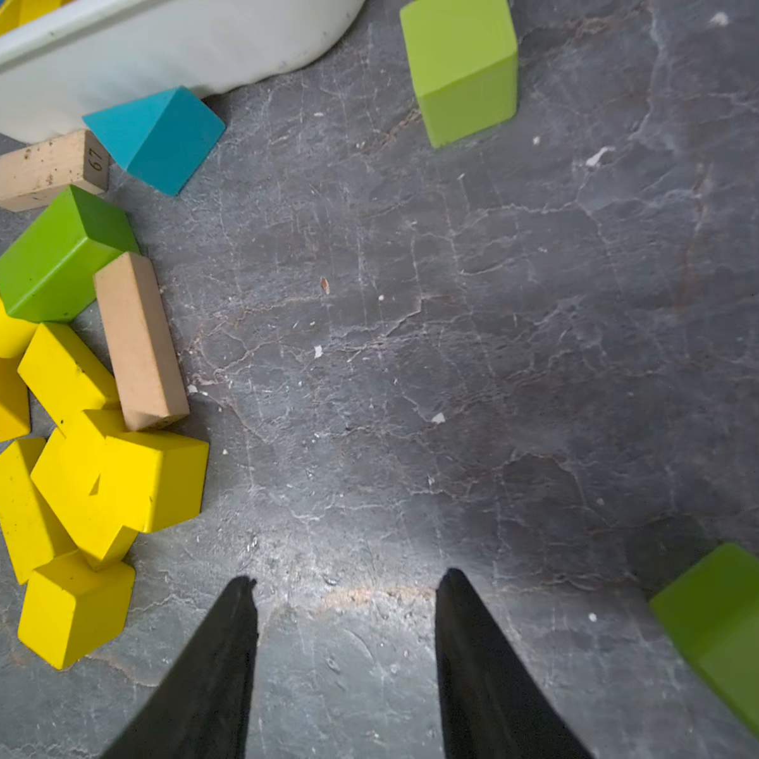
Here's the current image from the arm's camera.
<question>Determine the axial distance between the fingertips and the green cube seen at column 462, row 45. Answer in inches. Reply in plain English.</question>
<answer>In the gripper's forward direction, the gap from the tips to the green cube seen at column 462, row 45 measures 3.6 in.</answer>
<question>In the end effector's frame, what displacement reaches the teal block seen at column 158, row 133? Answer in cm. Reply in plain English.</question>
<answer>The TCP reaches the teal block seen at column 158, row 133 after a tool-frame translation of 7.7 cm to the left, 9.0 cm up and 13.4 cm forward.</answer>
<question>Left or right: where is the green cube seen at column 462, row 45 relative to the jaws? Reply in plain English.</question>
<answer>To grasp the green cube seen at column 462, row 45, the jaws have to slide right.</answer>
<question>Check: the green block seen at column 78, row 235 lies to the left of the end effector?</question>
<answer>Yep</answer>
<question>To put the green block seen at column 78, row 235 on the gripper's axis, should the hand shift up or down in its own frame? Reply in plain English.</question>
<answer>In the gripper frame, the vertical direction toward the green block seen at column 78, row 235 is up.</answer>
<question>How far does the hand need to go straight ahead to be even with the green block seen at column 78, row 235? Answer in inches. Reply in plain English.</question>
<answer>The axial distance from the jaws to the green block seen at column 78, row 235 is 4.9 in.</answer>
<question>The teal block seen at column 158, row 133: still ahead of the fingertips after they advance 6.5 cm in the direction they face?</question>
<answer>Yep</answer>
